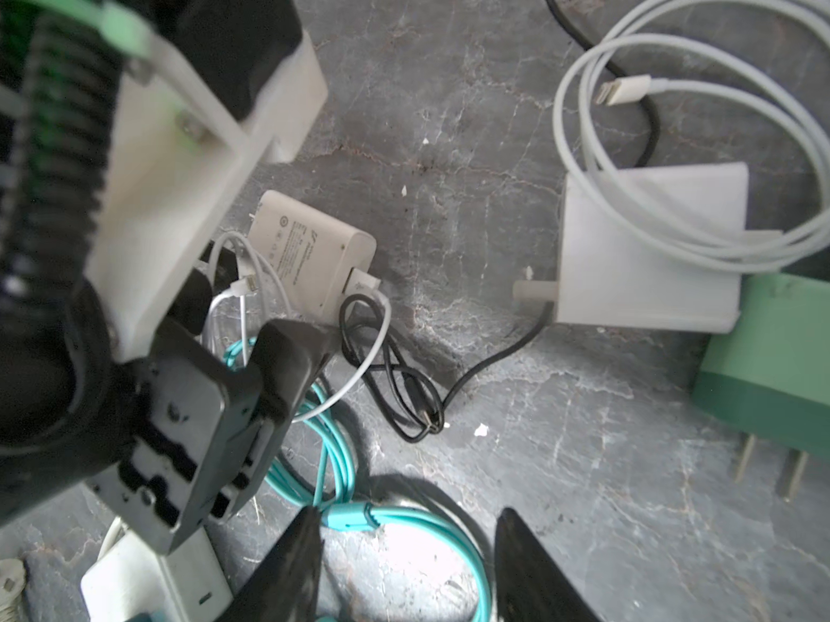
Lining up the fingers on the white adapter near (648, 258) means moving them 7.8cm to the right and 5.2cm up.
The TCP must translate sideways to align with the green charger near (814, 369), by 11.5cm to the right.
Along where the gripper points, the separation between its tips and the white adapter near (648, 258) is 4.7cm.
